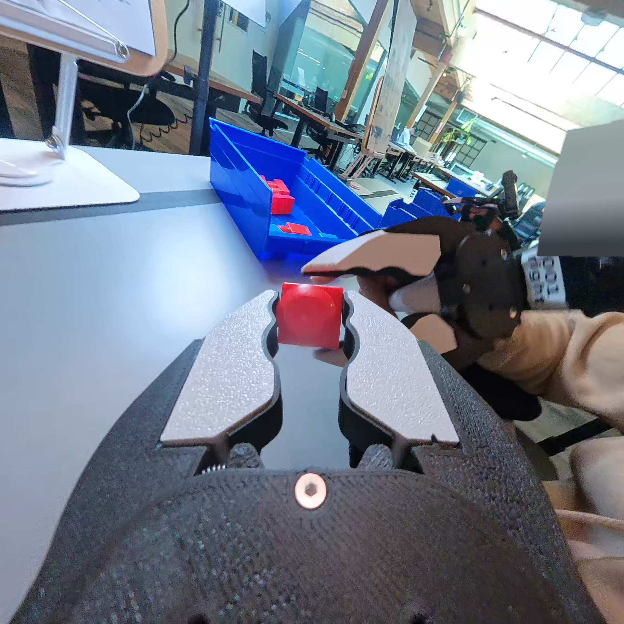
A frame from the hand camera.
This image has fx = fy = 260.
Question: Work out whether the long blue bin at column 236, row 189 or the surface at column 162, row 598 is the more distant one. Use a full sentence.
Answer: Of the long blue bin at column 236, row 189 and the surface at column 162, row 598, the one with the larger depth is the long blue bin at column 236, row 189.

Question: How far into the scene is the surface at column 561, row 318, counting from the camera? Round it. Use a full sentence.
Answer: Along the camera's viewing axis, the surface at column 561, row 318 is 37 centimeters out.

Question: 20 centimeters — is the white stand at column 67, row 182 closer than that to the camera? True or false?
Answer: false

